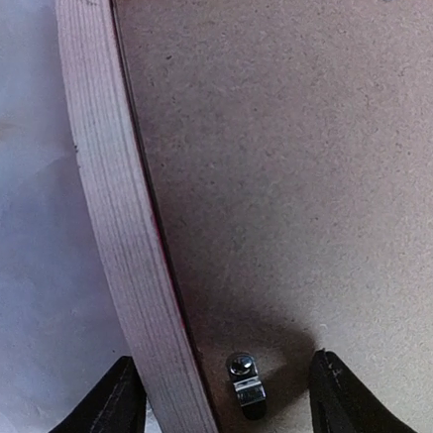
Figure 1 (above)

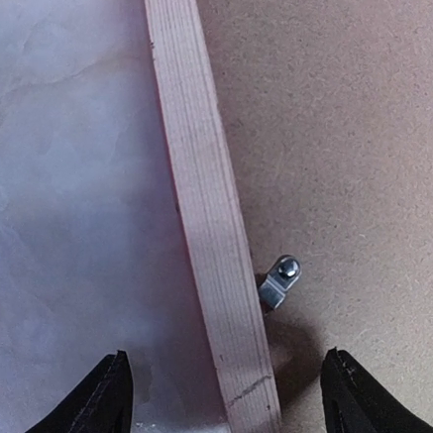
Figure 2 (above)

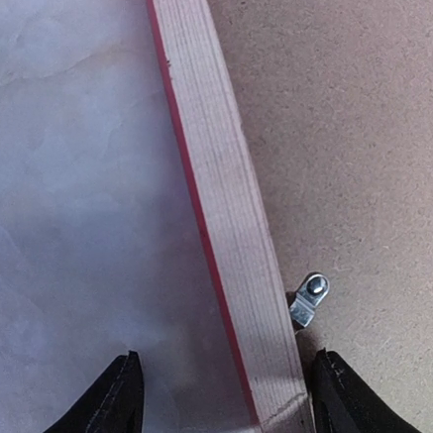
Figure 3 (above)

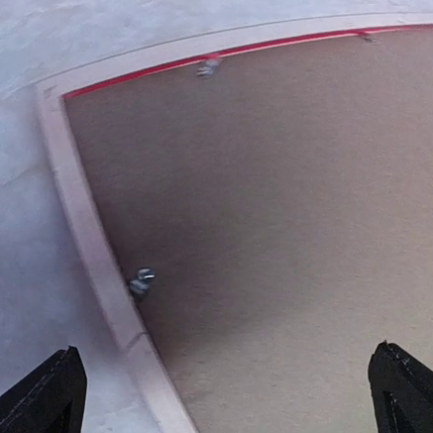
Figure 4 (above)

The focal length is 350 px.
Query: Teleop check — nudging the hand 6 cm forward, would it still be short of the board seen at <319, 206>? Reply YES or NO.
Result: YES
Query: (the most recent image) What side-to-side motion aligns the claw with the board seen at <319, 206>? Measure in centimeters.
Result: 6.3 cm right
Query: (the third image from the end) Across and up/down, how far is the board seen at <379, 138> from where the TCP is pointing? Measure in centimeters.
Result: 5.2 cm right / 5.7 cm up
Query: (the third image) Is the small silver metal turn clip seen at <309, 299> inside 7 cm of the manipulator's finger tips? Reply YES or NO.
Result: YES
